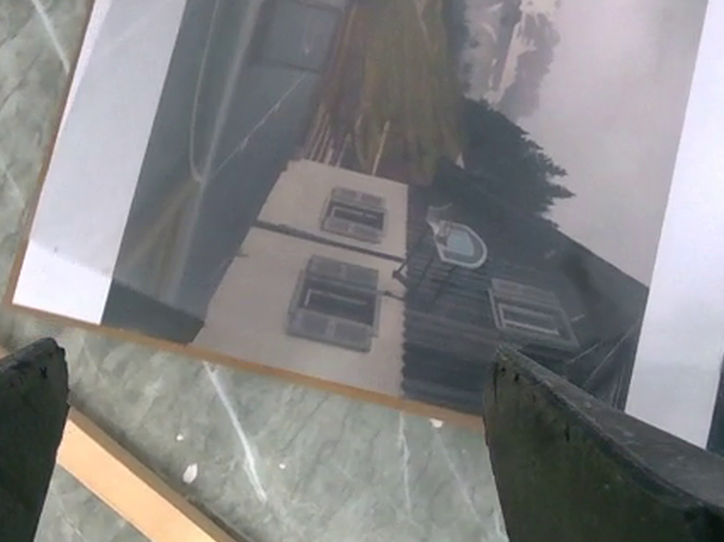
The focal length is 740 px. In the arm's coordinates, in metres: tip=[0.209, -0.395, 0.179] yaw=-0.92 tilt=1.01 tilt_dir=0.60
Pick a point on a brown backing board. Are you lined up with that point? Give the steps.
Brown backing board: at (247, 361)
Spot straight below the gripper: (258, 358)
Error right in the image: about -0.004 m
Error up in the image: about -0.001 m
Image right, in the arm's axes = (cos(yaw), sin(yaw)) = (cos(-0.92), sin(-0.92)) = (0.606, -0.796)
Image up, in the arm's axes = (-sin(yaw), cos(yaw)) = (0.796, 0.606)
Move = error right * image right + error up * image up = -0.004 * (0.606, -0.796) + (-0.001) * (0.796, 0.606) = (-0.003, 0.003) m
Goal = tip + move = (0.209, -0.395) + (-0.003, 0.003) = (0.206, -0.392) m
Distance to move = sqrt((-0.003)^2 + 0.003^2) = 0.004 m
Lined up (within 0.02 m)? 0.004 < 0.02, so yes
